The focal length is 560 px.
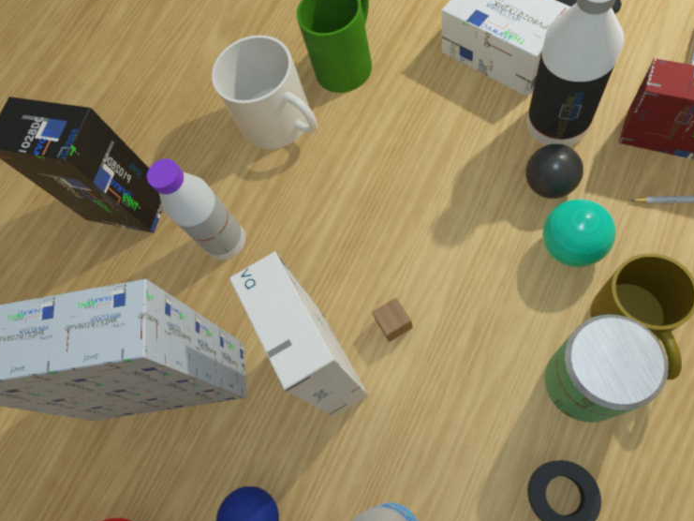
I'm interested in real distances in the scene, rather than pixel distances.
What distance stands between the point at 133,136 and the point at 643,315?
63.4cm

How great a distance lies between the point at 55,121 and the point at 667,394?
2.060 feet

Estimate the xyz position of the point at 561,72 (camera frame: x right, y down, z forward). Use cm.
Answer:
(19.9, -17.4, 51.9)

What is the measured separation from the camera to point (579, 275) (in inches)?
22.33

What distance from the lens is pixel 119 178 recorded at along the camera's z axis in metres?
0.591

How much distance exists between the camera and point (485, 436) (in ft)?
1.731

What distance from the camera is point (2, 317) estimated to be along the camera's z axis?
1.354ft

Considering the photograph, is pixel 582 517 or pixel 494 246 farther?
pixel 494 246

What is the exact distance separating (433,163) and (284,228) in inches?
7.34

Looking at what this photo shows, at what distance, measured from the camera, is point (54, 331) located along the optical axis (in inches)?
15.79

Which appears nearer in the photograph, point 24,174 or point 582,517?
point 582,517

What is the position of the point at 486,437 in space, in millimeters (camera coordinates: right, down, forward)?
(132, 166, 527)

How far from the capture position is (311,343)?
1.299 ft

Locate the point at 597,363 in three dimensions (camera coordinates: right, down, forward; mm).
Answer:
(192, 79, 431)

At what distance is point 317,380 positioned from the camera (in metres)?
0.414

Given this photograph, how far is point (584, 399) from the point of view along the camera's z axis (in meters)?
0.435

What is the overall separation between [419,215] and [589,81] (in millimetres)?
212

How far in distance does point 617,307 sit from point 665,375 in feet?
0.236

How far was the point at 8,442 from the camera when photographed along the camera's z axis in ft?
1.985

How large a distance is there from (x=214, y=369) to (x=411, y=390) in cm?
19.3
